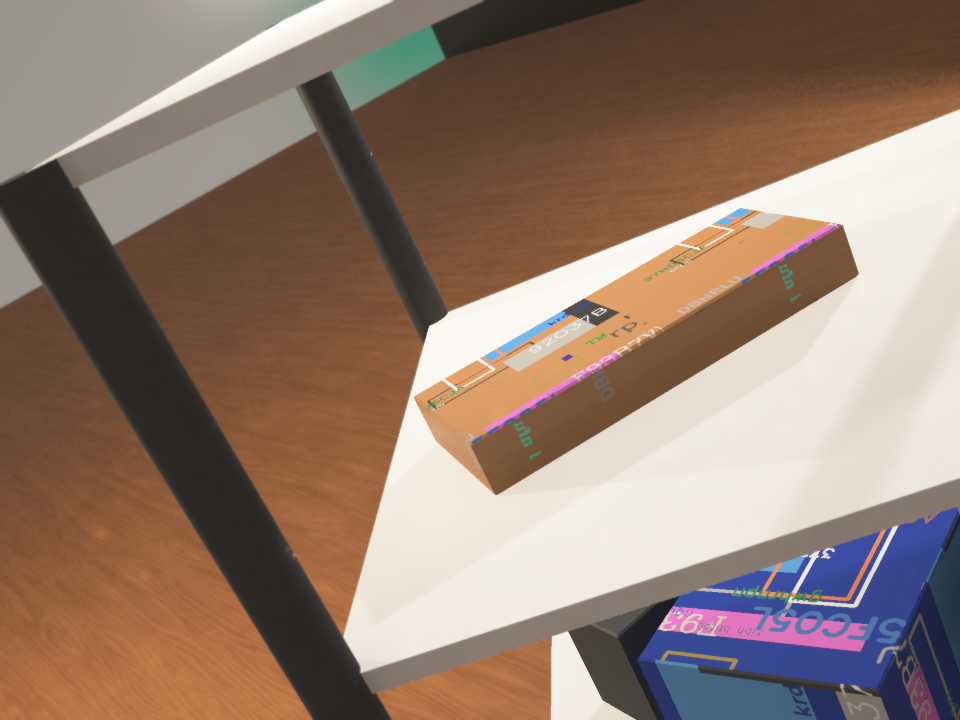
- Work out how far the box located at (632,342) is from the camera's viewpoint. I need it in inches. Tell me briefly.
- Close to 14.4 in.
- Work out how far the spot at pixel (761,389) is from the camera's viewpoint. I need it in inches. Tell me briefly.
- Close to 13.7 in.
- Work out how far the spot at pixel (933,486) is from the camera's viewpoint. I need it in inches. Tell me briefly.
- Close to 10.6 in.
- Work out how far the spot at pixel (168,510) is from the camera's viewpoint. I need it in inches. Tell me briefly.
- Close to 71.1 in.
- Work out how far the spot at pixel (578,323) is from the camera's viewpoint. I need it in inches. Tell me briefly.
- Close to 15.8 in.
